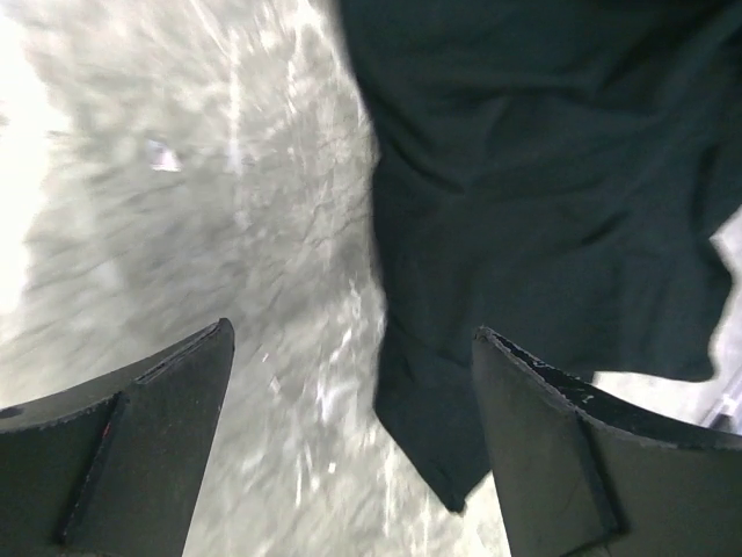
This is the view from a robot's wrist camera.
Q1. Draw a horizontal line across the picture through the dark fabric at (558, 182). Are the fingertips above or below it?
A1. In the picture, the fingertips are below the dark fabric at (558, 182).

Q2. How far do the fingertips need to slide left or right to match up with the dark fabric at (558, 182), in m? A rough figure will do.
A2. The side-to-side move that centers the gripper on the dark fabric at (558, 182) is 0.12 m right.

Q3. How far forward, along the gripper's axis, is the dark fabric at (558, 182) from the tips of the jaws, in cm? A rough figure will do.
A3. Looking down the gripper's axis, the fingertips are behind the dark fabric at (558, 182) by 15 cm.

